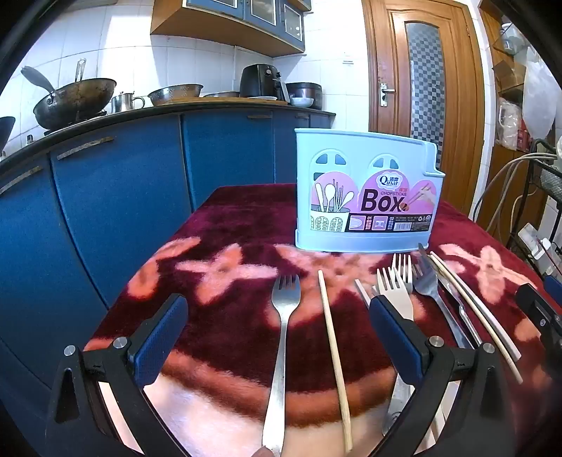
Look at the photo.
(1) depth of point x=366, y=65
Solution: 110 cm
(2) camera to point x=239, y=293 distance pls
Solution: 18 cm
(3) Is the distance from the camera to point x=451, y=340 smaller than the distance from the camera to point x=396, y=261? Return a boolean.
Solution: True
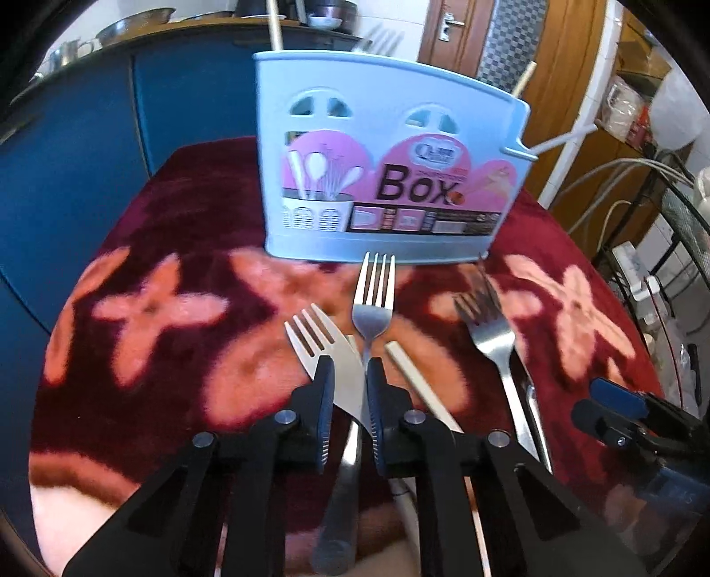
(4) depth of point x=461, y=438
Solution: 7 cm
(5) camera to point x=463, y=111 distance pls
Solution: 12 cm
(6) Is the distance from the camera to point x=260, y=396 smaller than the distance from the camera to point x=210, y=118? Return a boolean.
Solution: True
